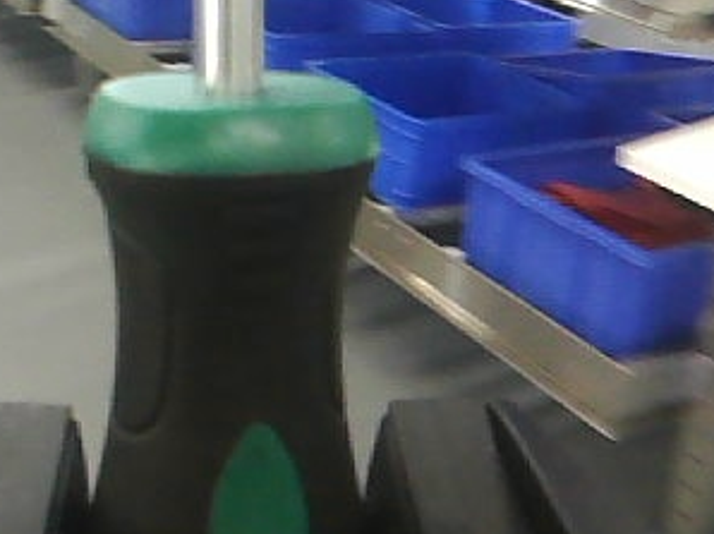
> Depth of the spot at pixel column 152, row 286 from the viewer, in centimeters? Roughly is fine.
10 centimeters.
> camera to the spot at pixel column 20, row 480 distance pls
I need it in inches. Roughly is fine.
Approximately 4 inches.
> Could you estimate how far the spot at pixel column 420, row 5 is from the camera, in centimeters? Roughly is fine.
I'd say 267 centimeters.
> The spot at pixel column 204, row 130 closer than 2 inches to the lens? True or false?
False
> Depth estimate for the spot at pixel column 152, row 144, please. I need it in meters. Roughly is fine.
0.10 meters or so.
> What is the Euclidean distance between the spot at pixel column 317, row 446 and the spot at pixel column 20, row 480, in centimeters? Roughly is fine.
Estimated: 3 centimeters.
